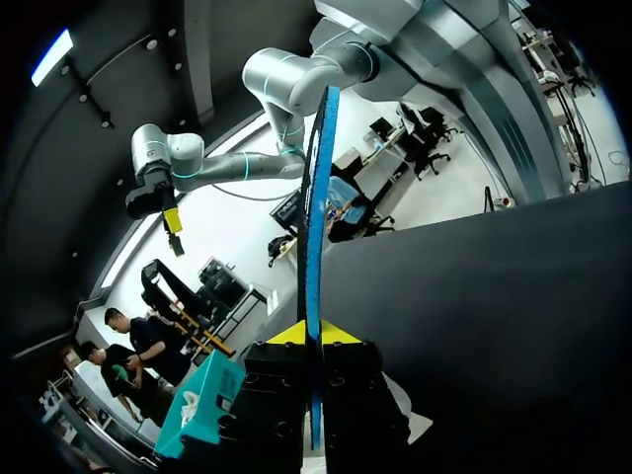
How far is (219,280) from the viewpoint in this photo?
2.458m

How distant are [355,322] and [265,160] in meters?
0.591

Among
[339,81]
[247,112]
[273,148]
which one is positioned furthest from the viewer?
[273,148]

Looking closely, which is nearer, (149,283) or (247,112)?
(149,283)

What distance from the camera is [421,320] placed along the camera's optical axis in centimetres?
27.9

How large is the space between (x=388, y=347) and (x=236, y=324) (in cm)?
308.3

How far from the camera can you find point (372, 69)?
381 mm

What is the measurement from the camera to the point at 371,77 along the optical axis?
1.366 ft

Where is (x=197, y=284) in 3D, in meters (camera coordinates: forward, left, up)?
(2.709, 1.728, -0.641)

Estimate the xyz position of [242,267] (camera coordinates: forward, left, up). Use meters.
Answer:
(2.947, 1.066, -0.376)

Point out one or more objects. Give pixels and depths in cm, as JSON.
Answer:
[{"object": "insole", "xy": [316, 227], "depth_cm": 8.5}]

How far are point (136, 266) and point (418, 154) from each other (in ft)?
15.752

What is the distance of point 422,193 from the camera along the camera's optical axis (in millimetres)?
2569

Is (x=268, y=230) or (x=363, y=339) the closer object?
(x=363, y=339)

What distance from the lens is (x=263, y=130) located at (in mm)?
3249

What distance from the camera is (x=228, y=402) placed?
36.9cm

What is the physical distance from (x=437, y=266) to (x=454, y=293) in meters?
0.087

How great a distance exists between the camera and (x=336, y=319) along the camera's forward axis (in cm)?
48.3
